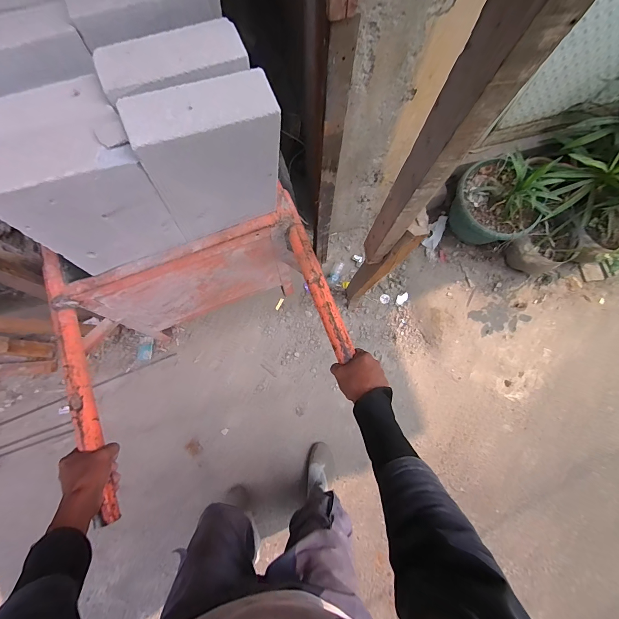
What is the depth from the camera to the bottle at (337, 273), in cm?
145.4
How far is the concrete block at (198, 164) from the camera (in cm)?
53.3
